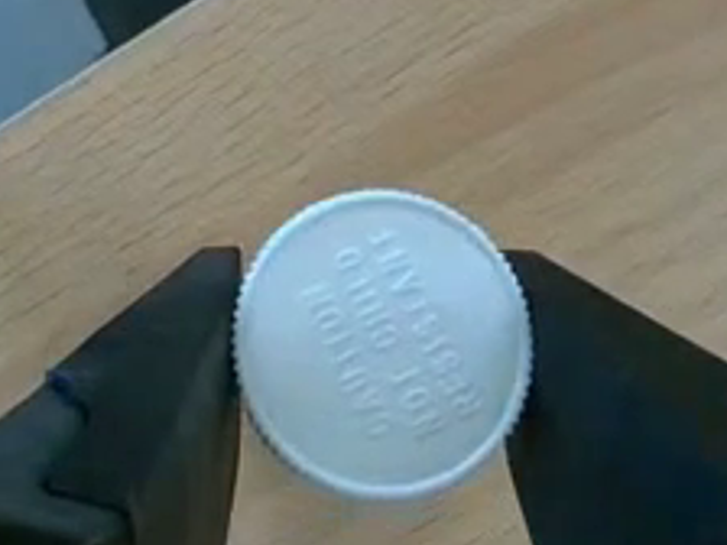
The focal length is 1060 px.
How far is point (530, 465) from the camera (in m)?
0.093
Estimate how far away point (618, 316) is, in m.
0.088
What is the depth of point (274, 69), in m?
0.157
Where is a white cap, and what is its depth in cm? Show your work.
Location: (381, 332)
Endpoints: (382, 193), (382, 497)
Size in the image = 497 - 193 = 304 px
Physical size ~ 2.6 cm
Depth = focal length * physical size / size in the image = 1060 * 2.6 / 304 = 9.1 cm
